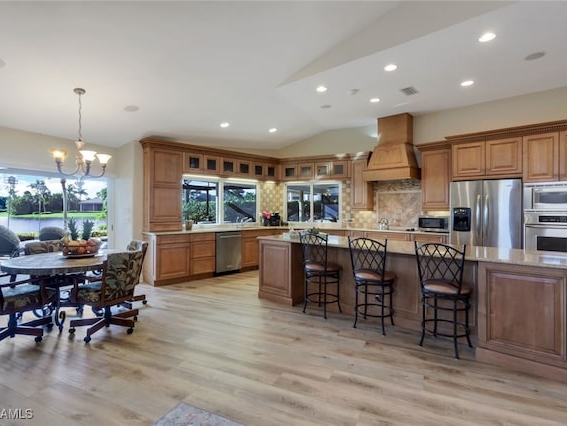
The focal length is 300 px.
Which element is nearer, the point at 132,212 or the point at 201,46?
the point at 201,46

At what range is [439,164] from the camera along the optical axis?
5360 mm

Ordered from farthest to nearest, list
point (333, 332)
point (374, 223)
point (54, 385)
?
1. point (374, 223)
2. point (333, 332)
3. point (54, 385)

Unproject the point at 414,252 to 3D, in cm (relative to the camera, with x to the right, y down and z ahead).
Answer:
(138, 42, 317)

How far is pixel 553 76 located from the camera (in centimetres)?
417

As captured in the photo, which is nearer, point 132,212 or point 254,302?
point 254,302

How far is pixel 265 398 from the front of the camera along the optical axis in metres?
2.16

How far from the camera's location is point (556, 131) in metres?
4.24

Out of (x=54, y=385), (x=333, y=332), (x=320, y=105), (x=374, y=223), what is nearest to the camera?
(x=54, y=385)

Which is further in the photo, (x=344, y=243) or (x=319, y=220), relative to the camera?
(x=319, y=220)

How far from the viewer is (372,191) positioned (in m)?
6.44

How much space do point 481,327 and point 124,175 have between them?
5.94 metres

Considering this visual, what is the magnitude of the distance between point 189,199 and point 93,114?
7.78ft

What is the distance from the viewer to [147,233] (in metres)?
5.46

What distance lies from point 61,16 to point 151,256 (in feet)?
12.2

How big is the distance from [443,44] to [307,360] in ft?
11.8

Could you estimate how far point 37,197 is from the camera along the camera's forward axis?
20.5 feet

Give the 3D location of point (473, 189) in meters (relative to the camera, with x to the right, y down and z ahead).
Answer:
(3.03, -0.38, 4.77)

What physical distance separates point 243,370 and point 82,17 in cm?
349

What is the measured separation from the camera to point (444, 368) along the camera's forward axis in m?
2.56

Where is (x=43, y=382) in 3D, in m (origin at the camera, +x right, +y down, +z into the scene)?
(-1.87, 1.32, 2.34)

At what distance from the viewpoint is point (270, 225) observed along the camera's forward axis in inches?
287

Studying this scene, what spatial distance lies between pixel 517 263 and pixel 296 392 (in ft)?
6.88
